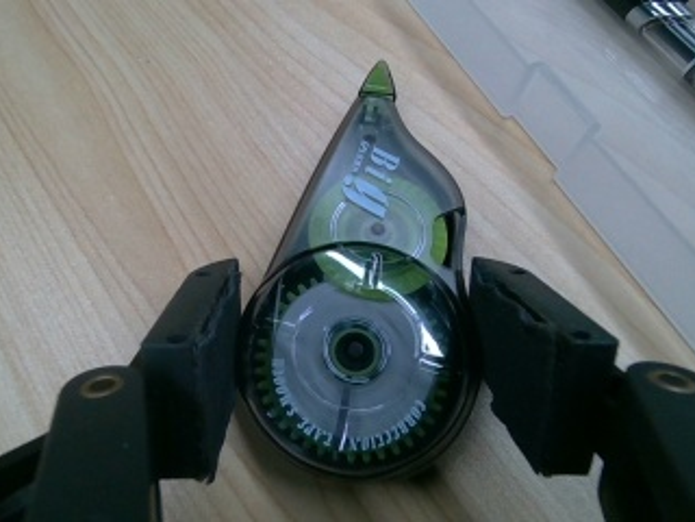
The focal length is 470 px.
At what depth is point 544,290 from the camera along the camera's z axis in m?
0.08

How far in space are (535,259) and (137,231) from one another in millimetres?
100

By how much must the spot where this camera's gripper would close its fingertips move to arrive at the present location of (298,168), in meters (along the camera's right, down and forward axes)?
(-0.014, -0.031, 0.013)

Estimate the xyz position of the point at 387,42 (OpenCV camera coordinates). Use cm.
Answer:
(1.2, -6.7, 14.6)

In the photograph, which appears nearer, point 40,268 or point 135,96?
point 40,268

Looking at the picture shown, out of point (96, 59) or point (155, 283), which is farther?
point (96, 59)

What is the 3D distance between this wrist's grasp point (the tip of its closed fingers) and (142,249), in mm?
53

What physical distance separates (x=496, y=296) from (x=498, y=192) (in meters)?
0.05

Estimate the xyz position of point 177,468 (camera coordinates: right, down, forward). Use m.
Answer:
(-0.025, 0.030, 0.067)

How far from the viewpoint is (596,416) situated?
0.07 meters

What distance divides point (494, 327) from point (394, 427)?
0.02 metres

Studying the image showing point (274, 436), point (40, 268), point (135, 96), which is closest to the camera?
point (274, 436)

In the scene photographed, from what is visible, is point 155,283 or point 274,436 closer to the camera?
point 274,436

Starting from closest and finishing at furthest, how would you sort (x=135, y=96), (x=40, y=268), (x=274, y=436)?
(x=274, y=436) → (x=40, y=268) → (x=135, y=96)

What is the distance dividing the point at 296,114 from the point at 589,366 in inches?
3.89

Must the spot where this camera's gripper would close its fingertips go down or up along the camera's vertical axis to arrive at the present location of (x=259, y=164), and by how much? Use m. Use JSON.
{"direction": "up", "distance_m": 0.033}

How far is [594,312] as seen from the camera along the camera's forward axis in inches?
4.56

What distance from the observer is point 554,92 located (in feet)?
0.46

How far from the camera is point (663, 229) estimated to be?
126mm

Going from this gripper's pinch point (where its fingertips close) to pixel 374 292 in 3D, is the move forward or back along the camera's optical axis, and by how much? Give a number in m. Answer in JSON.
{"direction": "back", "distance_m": 0.029}

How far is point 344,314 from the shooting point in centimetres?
8.2

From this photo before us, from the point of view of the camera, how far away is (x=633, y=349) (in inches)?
4.46

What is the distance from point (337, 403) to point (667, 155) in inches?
4.64

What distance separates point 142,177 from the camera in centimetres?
12.2

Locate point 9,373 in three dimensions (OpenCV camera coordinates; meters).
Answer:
(-0.076, 0.025, 0.101)

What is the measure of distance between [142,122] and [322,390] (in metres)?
0.10

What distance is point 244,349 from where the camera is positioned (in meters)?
0.08
